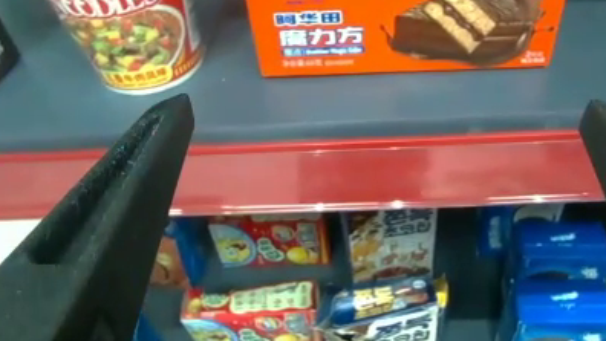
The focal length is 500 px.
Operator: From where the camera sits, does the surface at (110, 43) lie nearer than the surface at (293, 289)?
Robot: yes
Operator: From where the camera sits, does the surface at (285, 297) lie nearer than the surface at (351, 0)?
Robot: no
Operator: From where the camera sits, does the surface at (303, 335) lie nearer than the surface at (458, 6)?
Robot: no
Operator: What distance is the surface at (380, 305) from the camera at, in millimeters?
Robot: around 476 mm
